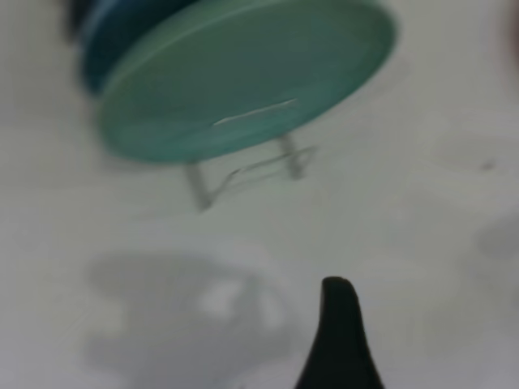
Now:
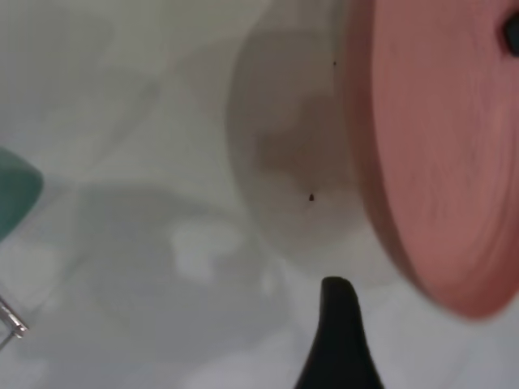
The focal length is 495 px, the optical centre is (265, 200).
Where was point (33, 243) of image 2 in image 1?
[307, 141]
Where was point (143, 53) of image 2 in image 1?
[396, 52]
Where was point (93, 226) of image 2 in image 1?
[341, 143]
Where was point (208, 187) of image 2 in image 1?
[414, 142]
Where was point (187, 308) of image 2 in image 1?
[382, 211]
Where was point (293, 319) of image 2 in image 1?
[448, 246]
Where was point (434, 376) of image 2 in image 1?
out of view
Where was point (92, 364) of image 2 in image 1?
[319, 222]
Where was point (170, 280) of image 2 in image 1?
[376, 191]
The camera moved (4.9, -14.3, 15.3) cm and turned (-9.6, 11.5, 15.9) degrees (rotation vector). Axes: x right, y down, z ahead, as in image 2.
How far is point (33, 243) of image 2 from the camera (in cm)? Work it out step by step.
Same point in image 1: (307, 141)
Lens distortion: small
Without the rotation = (307, 141) rotated by (9.6, -11.5, -15.9) degrees = (178, 59)
Parallax in y = 59 − 243 = -184 px
Pixels from centre = 59 − 200 = -141 px
Depth = (focal length × move down − pixels from centre × move ahead) ÷ parallax = (495 × (-14.3) − (-141) × 15.3) ÷ (-184) = (-7078.5 − (-2157.3)) ÷ (-184) = -4921.2 ÷ (-184) = 26.7 cm
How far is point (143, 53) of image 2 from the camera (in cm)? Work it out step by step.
Same point in image 1: (396, 52)
Lens distortion: small
Without the rotation = (396, 52) rotated by (9.6, -11.5, -15.9) degrees = (241, -57)
Parallax in y = -57 − 53 = -110 px
Pixels from centre = -57 − 200 = -257 px
Depth = (focal length × move down − pixels from centre × move ahead) ÷ parallax = (495 × (-14.3) − (-257) × 15.3) ÷ (-110) = (-7078.5 − (-3932.1)) ÷ (-110) = -3146.4 ÷ (-110) = 28.6 cm
